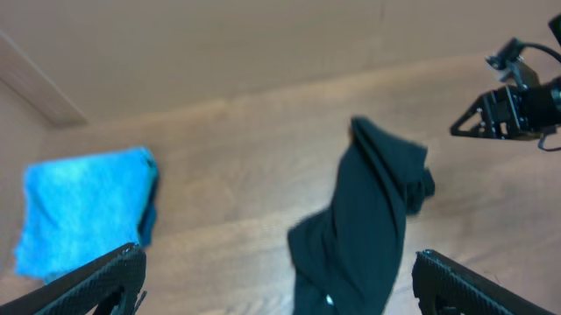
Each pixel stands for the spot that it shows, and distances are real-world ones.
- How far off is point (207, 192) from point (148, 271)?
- about 19.8 cm
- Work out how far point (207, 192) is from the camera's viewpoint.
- about 65.3 cm
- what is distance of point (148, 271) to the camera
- about 56.6 cm
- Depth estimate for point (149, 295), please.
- about 54.2 cm
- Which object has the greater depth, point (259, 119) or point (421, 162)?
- point (259, 119)
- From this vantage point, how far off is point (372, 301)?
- about 49.2 cm
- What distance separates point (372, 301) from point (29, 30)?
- about 83.0 cm
